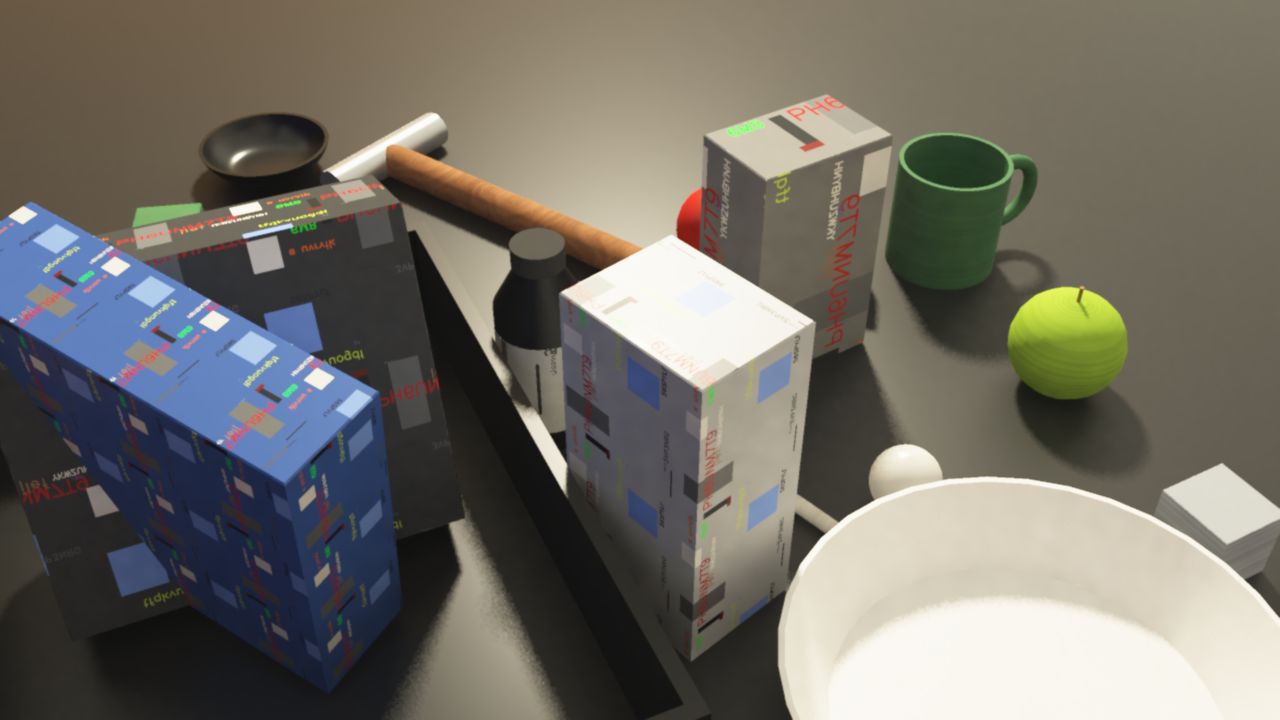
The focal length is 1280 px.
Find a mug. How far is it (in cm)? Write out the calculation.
Position in the image: (950, 219)
Edges: (950, 289), (973, 136)
Size in pixels = √((973 - 950)² + (289 - 136)²) = 155 px
Physical size ≈ 10.8 cm
Depth = focal length × physical size / size in pixels = 1280 × 10.8 / 155 = 89.2 cm
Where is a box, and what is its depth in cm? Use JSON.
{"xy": [210, 443], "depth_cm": 50.1}
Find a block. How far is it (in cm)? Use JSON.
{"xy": [1223, 518], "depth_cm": 65.3}
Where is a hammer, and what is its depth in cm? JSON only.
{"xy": [471, 191], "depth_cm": 92.9}
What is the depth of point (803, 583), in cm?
62.0
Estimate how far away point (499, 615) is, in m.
0.655
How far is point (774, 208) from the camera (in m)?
0.712
